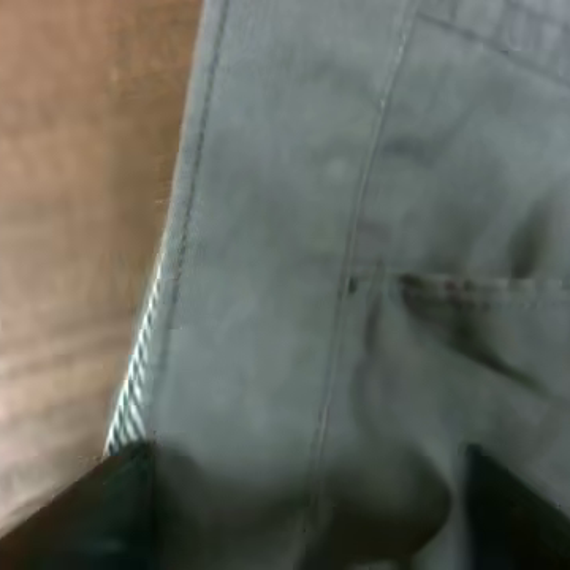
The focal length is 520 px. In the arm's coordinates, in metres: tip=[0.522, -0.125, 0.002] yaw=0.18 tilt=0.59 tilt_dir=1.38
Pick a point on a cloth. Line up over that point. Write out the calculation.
Cloth: pixel (486, 247)
Going straight down, the gripper lands at: (283, 448)
Error right in the picture ≈ 0.053 m
Error up in the picture ≈ 0.047 m
Picture right, in the arm's axes = (cos(yaw), sin(yaw)) = (cos(0.18), sin(0.18)) = (0.984, 0.179)
Picture up, in the arm's axes = (-sin(yaw), cos(yaw)) = (-0.179, 0.984)
Move = error right × picture right + error up × picture up = 0.053 × (0.984, 0.179) + 0.047 × (-0.179, 0.984) = (0.044, 0.056) m
Target = tip + move = (0.522, -0.125) + (0.044, 0.056) = (0.566, -0.069) m
Distance to move = √(0.044² + 0.056²) = 0.071 m
Lined up before the move (within 0.02 m)? 0.071 ≥ 0.02, so no
